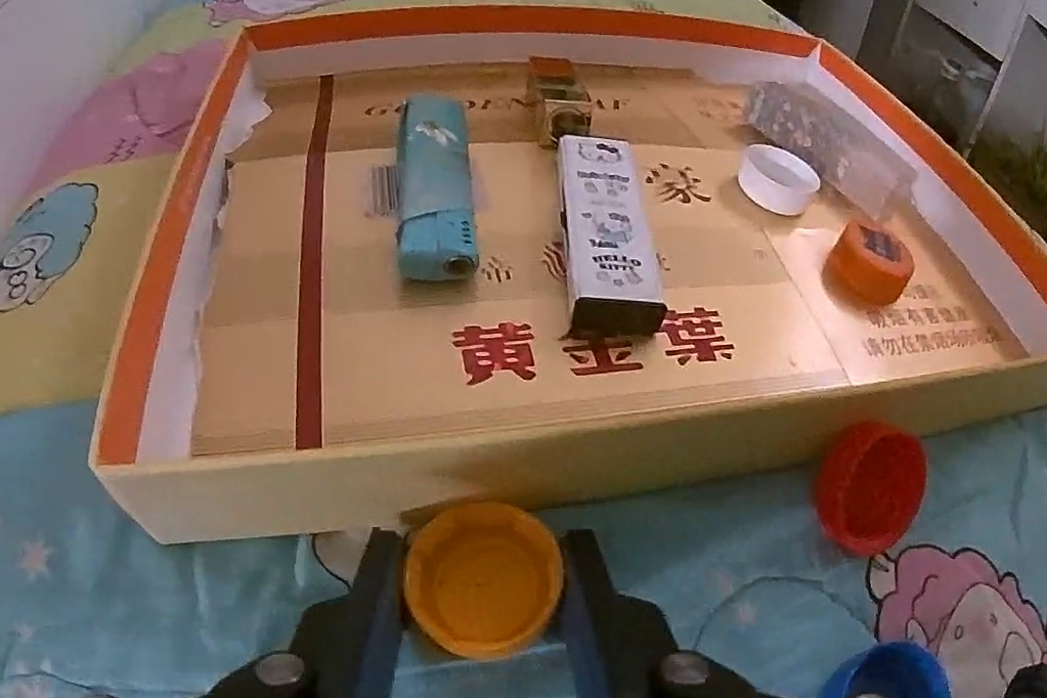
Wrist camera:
Which way could the small cube at (x=560, y=102) slide in the image and risk hitting the white cap at (x=777, y=179), left or right?
A. left B. right
Answer:
B
Under the rule 'ignore the orange bottle cap at (x=483, y=583) unless it is the farther of it and the white cap at (x=777, y=179) from the lens', is the orange bottle cap at (x=483, y=583) ignored?
A. yes B. no
Answer:
A
The arm must reach the white cap at (x=777, y=179), starting from the teal lighter; which direction across the image is that, left or right?
A. right B. left
Answer:
A
To get the shallow cardboard tray at (x=248, y=481) out of the picture by the shortest sideways route, do I slide it left or right?
A. right B. left
Answer:
B
To push the shallow cardboard tray at (x=248, y=481) off the farther of the photo's left and right edges, which side of it do I poke, right or left?
A. right B. left
Answer:
B
Suppose a radar at the camera lens pinged once. Would the echo off the teal lighter arrive after the echo off the orange bottle cap at (x=483, y=583)?
A. yes B. no
Answer:
A
